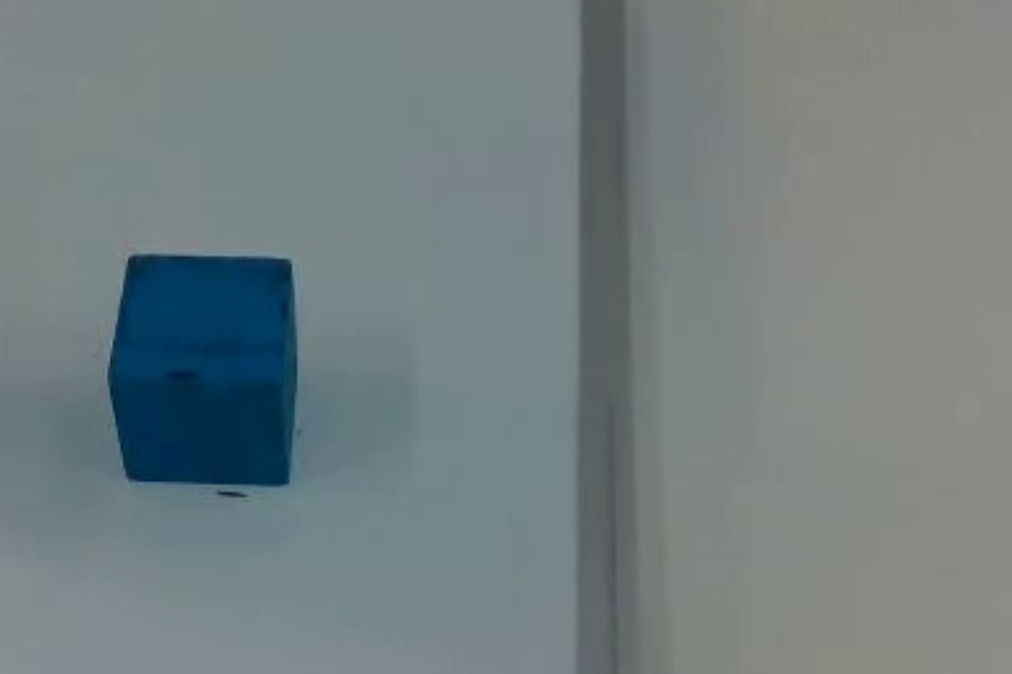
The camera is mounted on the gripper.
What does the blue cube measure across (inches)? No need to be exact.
2 inches.

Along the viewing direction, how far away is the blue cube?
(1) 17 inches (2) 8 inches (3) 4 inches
1

